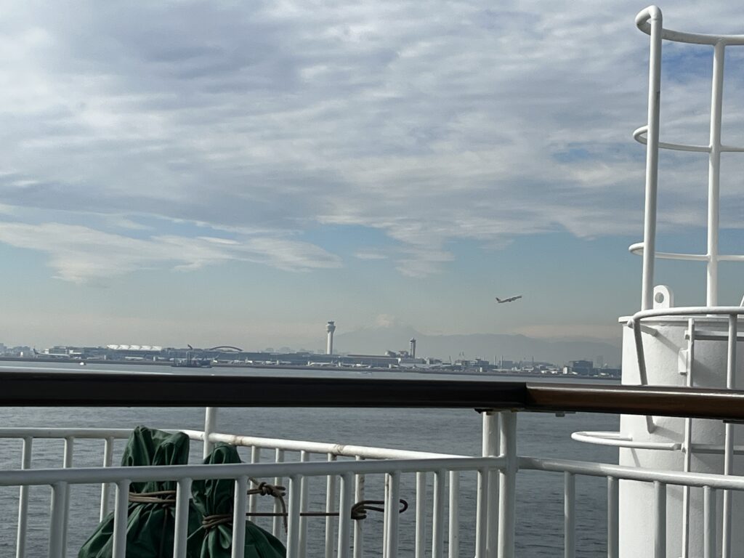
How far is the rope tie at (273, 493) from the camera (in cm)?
238.5
